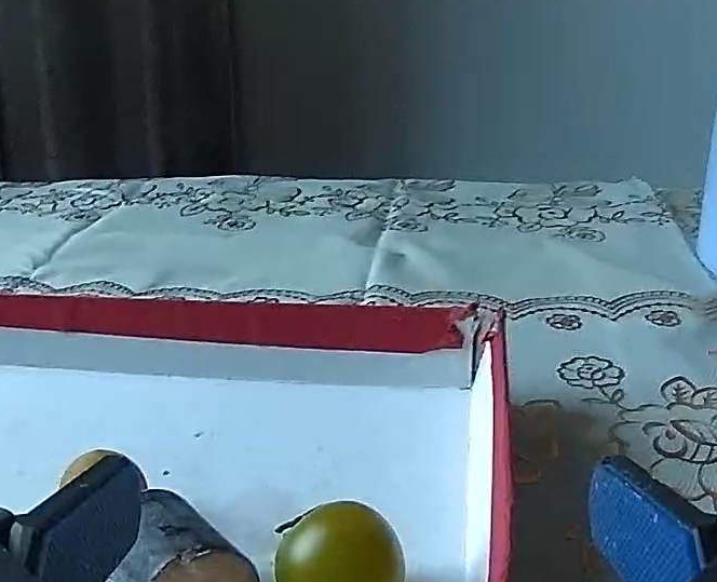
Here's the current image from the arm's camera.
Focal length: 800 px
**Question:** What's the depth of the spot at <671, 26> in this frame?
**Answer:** Depth: 103.6 centimetres.

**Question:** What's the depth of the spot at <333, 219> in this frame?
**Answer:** Depth: 56.3 centimetres.

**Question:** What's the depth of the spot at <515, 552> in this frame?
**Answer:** Depth: 24.5 centimetres.

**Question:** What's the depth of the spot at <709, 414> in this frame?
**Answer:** Depth: 31.1 centimetres.

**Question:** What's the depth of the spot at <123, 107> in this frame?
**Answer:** Depth: 125.0 centimetres.

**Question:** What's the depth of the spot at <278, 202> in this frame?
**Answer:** Depth: 60.8 centimetres.

